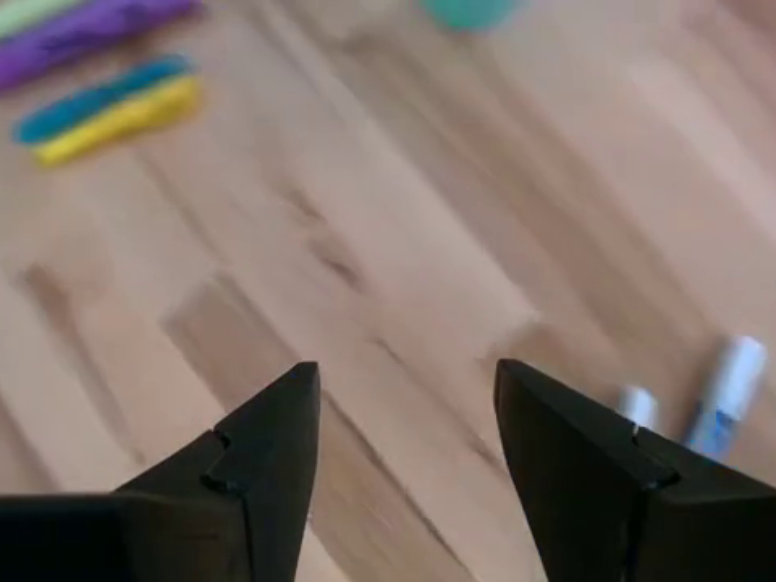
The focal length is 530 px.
To point the jaws dead-on at the lavender marker located at (42, 46), how much should they move horizontally and vertically in the gripper's own frame?
Move 6.2 in left and 3.0 in up.
how far away is the lavender marker located at (42, 46) from the camera in this shot
About 9.3 in from the camera.
